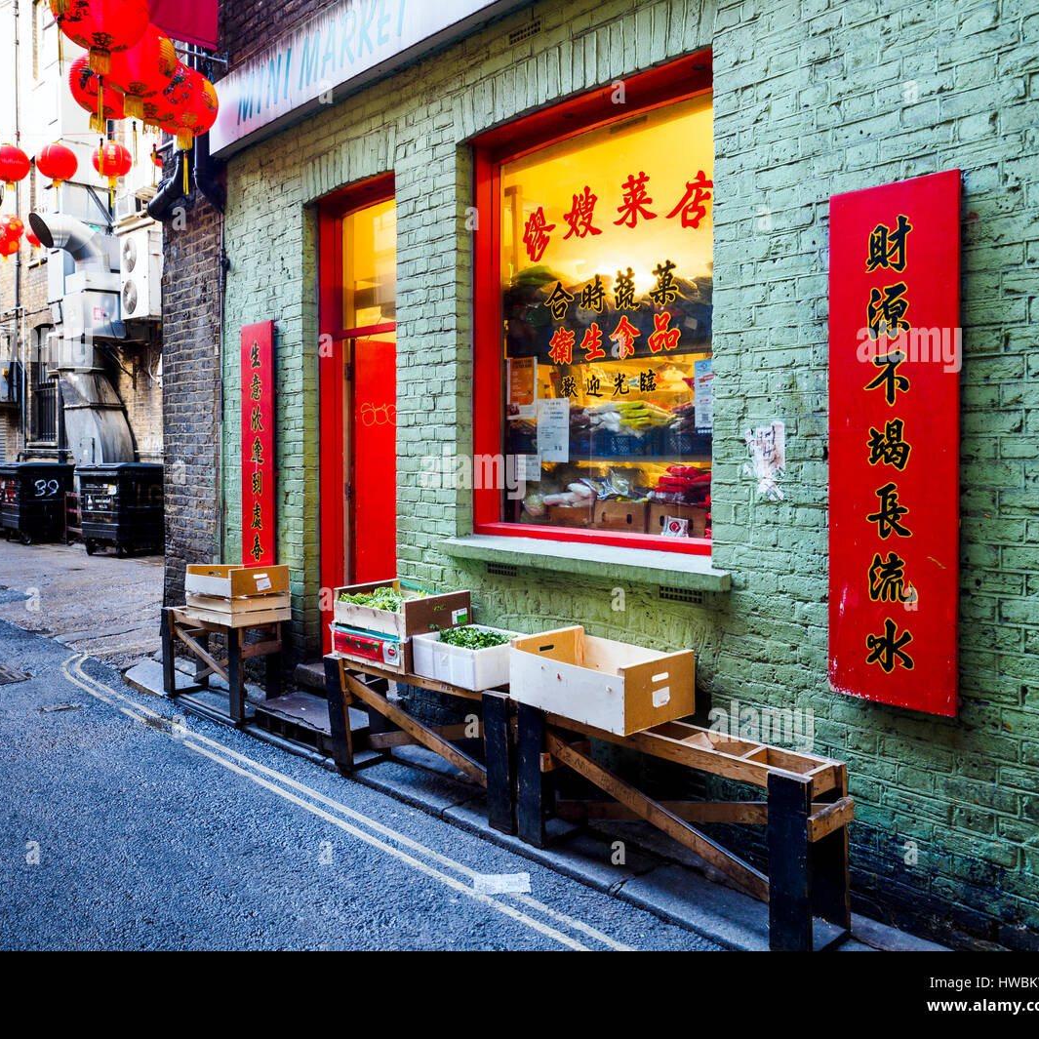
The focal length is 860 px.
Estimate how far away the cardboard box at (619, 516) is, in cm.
496.5
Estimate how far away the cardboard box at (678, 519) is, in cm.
466.8
